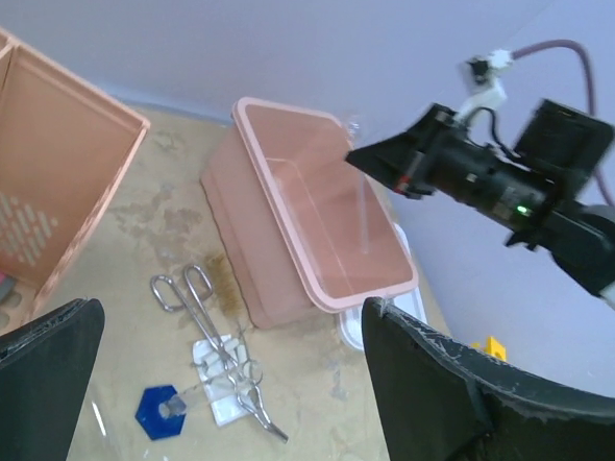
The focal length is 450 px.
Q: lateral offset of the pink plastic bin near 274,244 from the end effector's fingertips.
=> Looks like 0.034 m to the right.
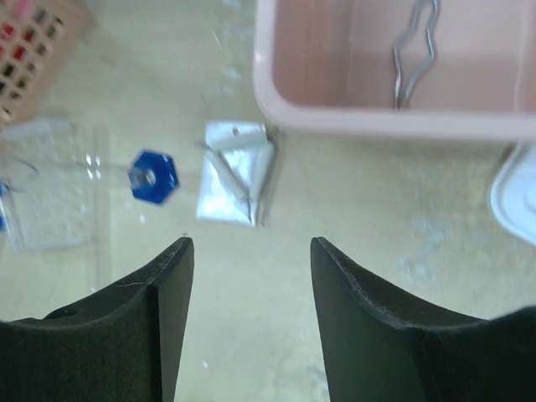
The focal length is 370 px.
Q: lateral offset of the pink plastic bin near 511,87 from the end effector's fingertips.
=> Looks like 0.209 m to the right.
